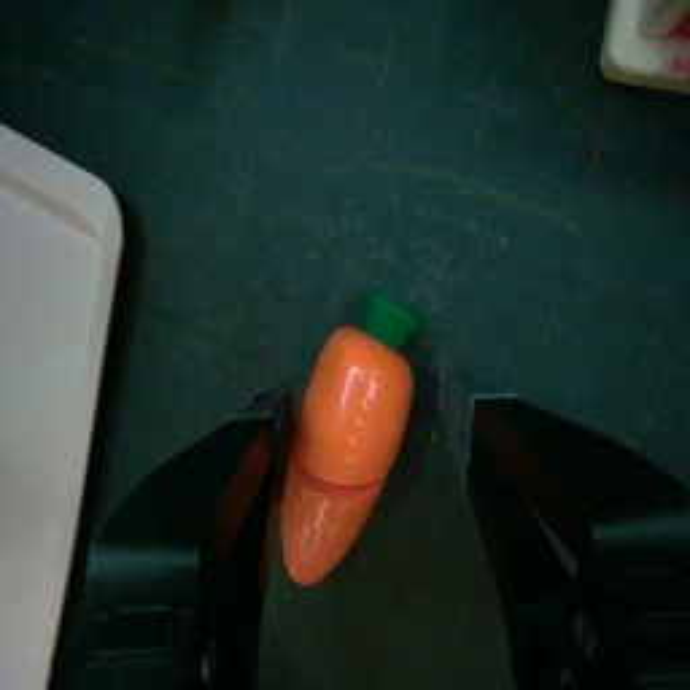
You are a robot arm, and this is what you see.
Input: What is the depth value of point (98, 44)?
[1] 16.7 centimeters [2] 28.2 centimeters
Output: 1
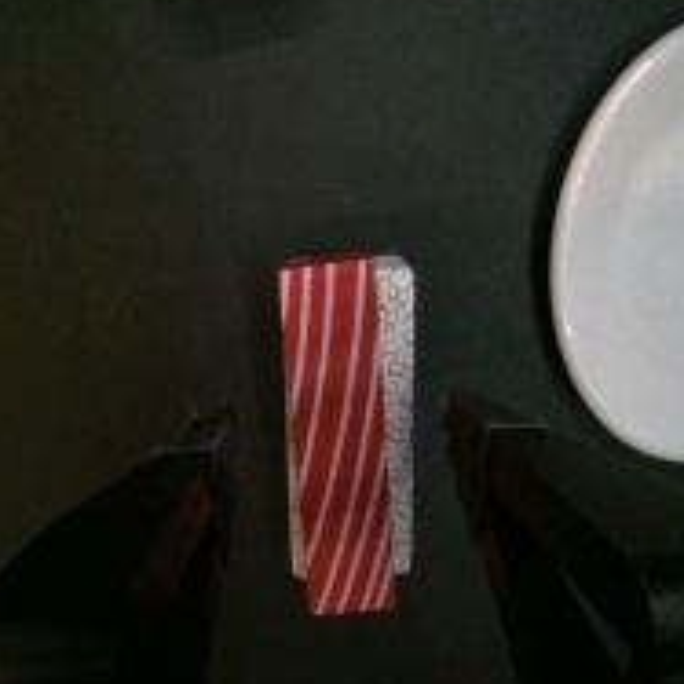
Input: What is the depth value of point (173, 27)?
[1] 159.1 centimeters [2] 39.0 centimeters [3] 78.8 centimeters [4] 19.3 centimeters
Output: 4
